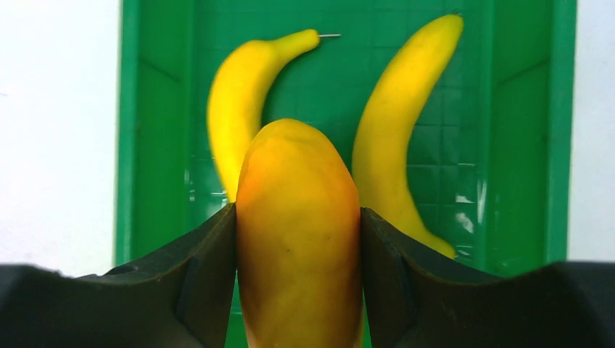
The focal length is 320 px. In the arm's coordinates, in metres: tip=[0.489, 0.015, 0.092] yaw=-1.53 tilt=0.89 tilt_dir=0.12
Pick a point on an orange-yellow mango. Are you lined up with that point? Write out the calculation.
Orange-yellow mango: pixel (298, 232)
Where the gripper would land, going straight down: (298, 212)
Offset right in the picture ≈ 0.005 m
Offset up in the picture ≈ -0.002 m
Picture right, in the arm's axes = (cos(yaw), sin(yaw)) = (cos(-1.53), sin(-1.53)) = (0.041, -0.999)
Picture up, in the arm's axes = (-sin(yaw), cos(yaw)) = (0.999, 0.041)
Move = offset right × picture right + offset up × picture up = 0.005 × (0.041, -0.999) + (-0.002) × (0.999, 0.041) = (-0.002, -0.005) m
Goal = tip + move = (0.489, 0.015) + (-0.002, -0.005) = (0.487, 0.010) m
Length of the move = √((-0.002)² + (-0.005)²) = 0.005 m
Lined up (within 0.02 m)? 0.005 < 0.02, so yes
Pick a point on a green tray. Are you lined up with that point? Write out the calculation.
Green tray: pixel (156, 130)
Where the gripper would land, going straight down: (298, 212)
Offset right in the picture ≈ -0.093 m
Offset up in the picture ≈ 0.045 m
Picture right, in the arm's axes = (cos(yaw), sin(yaw)) = (cos(-1.53), sin(-1.53)) = (0.041, -0.999)
Picture up, in the arm's axes = (-sin(yaw), cos(yaw)) = (0.999, 0.041)
Move = offset right × picture right + offset up × picture up = -0.093 × (0.041, -0.999) + 0.045 × (0.999, 0.041) = (0.041, 0.095) m
Goal = tip + move = (0.489, 0.015) + (0.041, 0.095) = (0.530, 0.110) m
Length of the move = √(0.041² + 0.095²) = 0.103 m
Lined up (within 0.02 m)? 0.103 ≥ 0.02, so no
